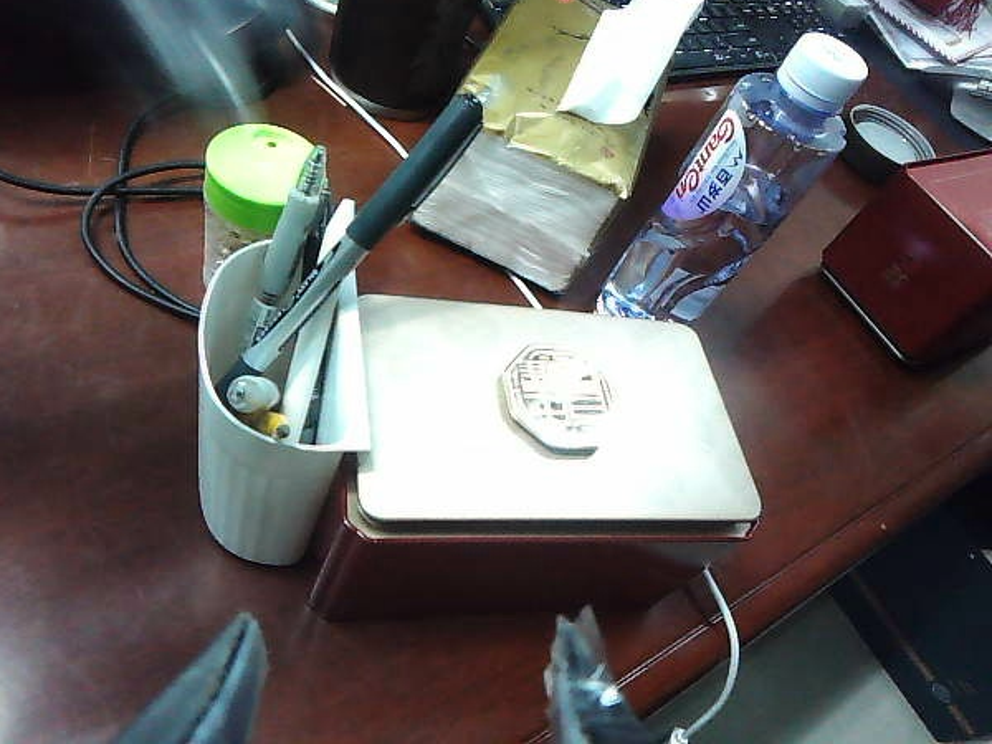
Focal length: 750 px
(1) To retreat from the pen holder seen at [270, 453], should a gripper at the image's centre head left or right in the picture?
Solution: right
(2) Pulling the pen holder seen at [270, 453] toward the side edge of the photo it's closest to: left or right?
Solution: left
